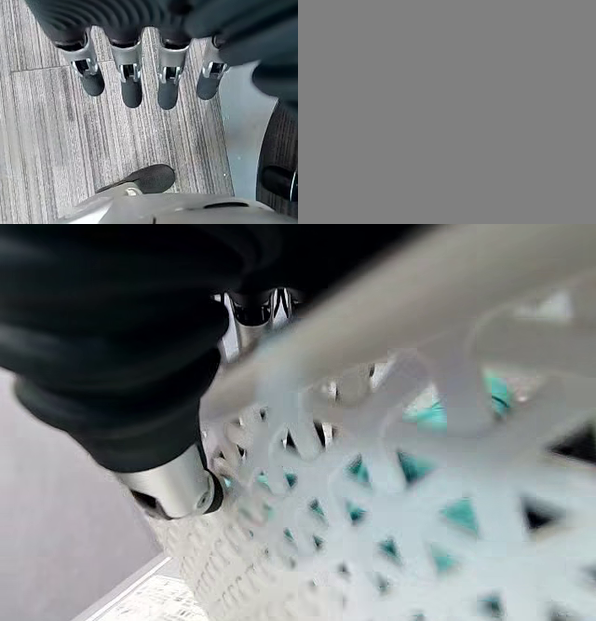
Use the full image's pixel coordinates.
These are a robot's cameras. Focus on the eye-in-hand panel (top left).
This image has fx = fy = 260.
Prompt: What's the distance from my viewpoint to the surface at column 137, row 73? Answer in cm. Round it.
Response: 16

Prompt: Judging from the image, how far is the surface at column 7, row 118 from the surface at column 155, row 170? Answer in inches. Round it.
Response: 13

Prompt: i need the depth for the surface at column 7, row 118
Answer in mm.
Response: 575

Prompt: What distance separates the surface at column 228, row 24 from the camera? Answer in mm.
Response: 71

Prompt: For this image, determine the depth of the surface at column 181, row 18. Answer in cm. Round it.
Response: 8

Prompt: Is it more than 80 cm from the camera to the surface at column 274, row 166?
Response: no

